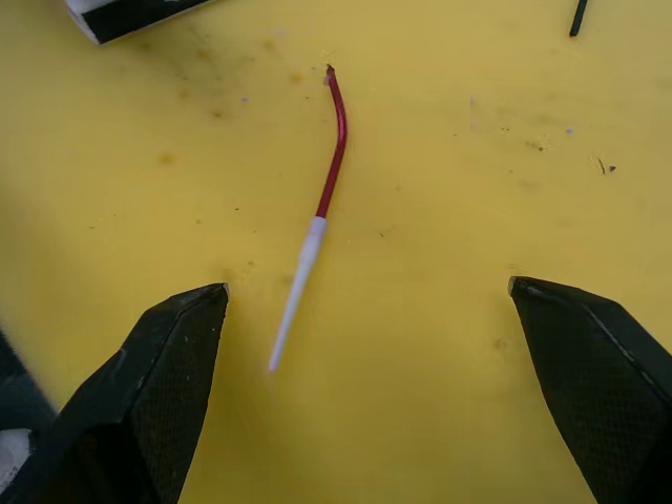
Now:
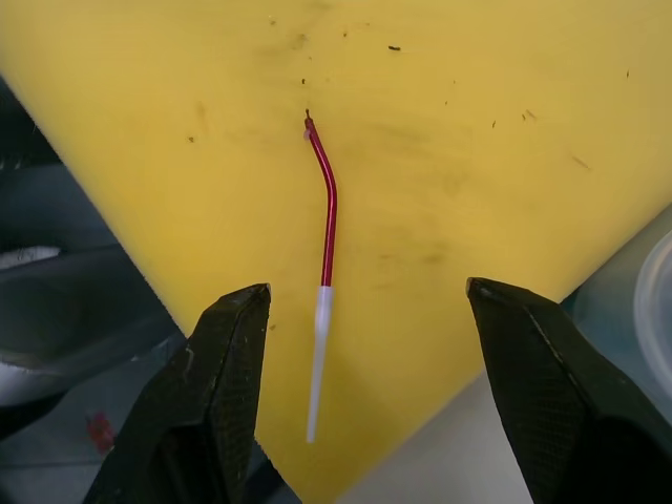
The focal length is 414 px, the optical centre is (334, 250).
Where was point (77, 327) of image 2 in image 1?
out of view
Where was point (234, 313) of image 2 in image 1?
on the gripper
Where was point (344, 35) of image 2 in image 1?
hidden
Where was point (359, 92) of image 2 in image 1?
hidden
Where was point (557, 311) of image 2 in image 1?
on the gripper
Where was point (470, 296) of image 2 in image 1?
on the gripper
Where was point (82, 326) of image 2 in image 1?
out of view
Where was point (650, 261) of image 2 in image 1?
out of view
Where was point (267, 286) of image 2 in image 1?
on the gripper
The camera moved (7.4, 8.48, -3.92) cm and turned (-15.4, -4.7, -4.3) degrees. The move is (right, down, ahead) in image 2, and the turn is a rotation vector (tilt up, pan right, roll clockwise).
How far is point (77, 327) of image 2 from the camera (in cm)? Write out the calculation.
Same point in image 1: out of view, so can't triangulate
Depth ≈ 27.8 cm
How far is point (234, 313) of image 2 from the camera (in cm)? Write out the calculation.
Same point in image 1: it moves with the camera, so can't triangulate
Depth ≈ 8.1 cm
